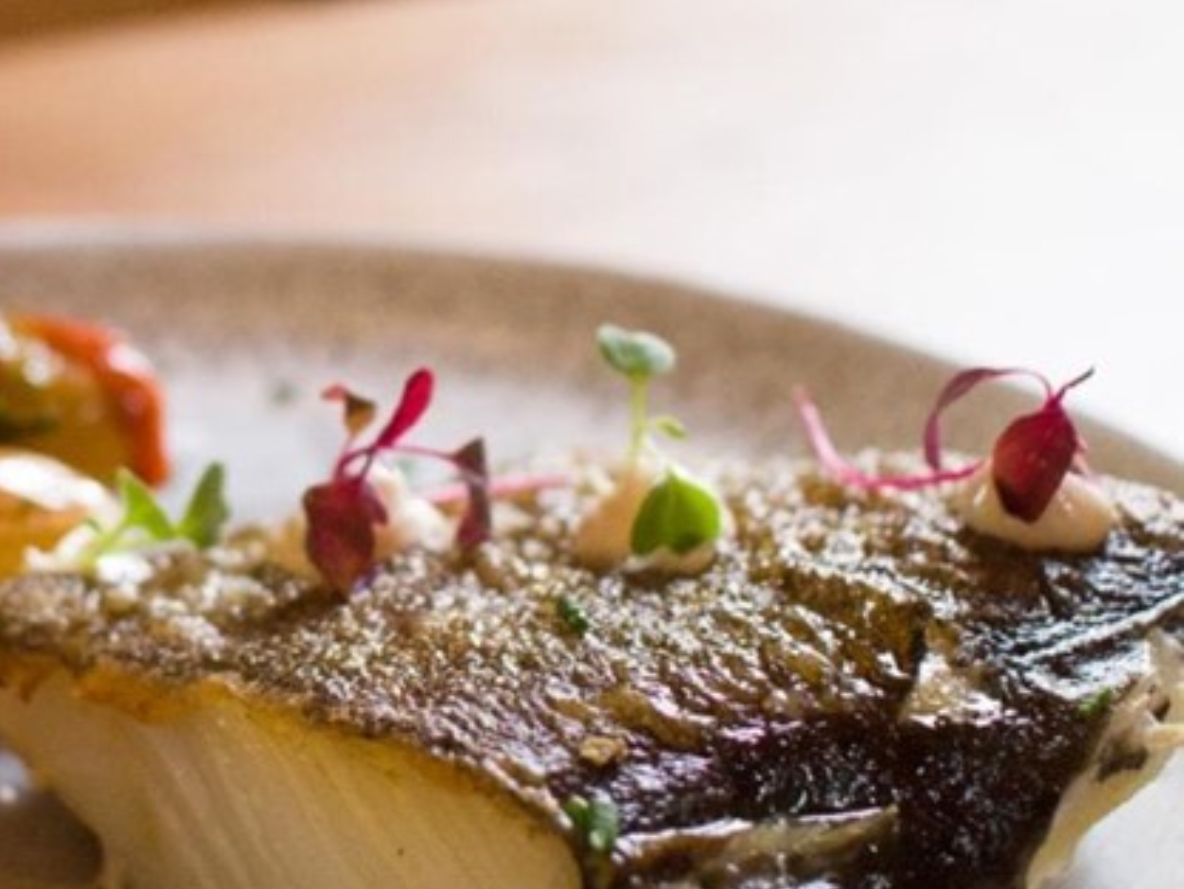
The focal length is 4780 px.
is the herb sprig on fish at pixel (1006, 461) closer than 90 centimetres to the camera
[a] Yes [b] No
a
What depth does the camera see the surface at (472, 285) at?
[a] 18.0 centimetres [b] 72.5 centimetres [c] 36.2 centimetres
b
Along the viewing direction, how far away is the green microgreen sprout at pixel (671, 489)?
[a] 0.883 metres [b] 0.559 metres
b
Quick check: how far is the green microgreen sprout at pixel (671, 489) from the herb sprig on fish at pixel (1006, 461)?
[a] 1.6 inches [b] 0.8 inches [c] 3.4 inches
a
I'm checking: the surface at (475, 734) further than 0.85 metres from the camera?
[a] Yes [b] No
b
